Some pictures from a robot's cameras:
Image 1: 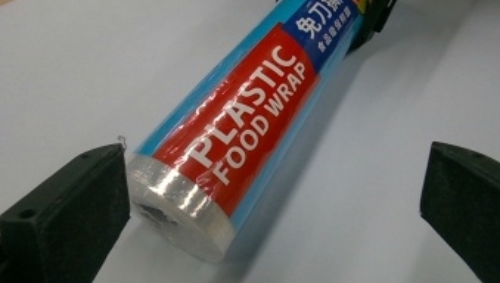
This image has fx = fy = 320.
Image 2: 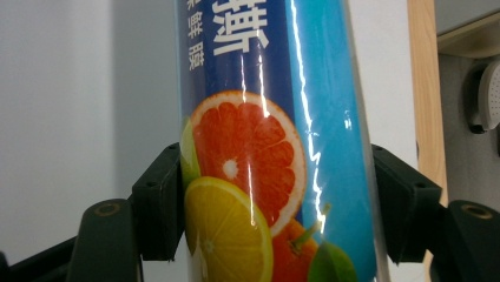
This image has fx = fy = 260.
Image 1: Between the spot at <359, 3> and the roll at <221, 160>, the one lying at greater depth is the spot at <359, 3>.
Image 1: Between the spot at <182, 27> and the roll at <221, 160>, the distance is 19 cm.
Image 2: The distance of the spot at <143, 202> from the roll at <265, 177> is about 3 cm.
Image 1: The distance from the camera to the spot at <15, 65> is 26 cm.
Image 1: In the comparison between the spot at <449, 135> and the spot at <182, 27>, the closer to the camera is the spot at <449, 135>.
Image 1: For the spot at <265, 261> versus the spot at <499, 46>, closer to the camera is the spot at <265, 261>.
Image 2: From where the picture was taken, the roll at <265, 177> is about 6 cm away.
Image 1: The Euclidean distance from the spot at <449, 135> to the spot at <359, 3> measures 10 cm.
